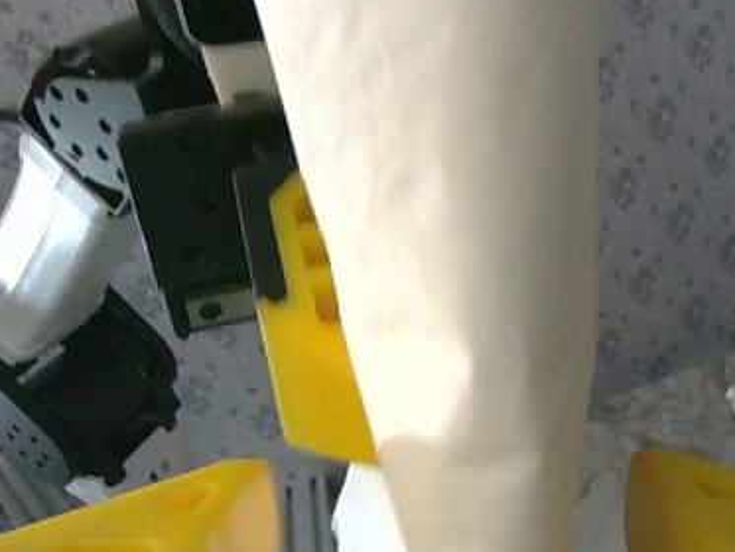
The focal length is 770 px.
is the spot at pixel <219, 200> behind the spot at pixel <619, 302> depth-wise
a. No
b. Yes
a

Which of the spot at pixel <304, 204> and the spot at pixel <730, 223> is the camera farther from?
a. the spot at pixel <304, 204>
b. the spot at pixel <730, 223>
b

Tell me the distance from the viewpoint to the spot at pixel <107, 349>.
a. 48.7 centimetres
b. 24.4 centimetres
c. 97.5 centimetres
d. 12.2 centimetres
a

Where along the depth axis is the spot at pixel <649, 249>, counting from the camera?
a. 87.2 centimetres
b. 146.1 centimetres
a

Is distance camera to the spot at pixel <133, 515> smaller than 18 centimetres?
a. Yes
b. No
a

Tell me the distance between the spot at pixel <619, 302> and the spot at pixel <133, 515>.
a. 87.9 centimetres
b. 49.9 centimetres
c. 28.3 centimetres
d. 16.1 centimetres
a

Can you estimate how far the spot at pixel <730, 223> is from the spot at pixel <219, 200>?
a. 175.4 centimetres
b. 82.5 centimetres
b

